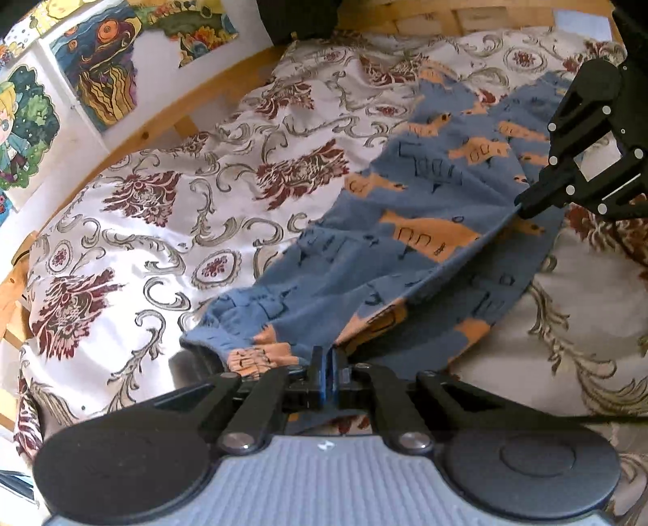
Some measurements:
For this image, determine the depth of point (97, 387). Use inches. 6.9 in.
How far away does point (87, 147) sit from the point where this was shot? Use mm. 554 mm.
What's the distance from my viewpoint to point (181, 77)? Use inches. 26.1 in.
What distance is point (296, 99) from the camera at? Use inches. 22.4 in.
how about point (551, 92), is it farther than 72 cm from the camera No.
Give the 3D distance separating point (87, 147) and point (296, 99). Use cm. 58.0 cm.
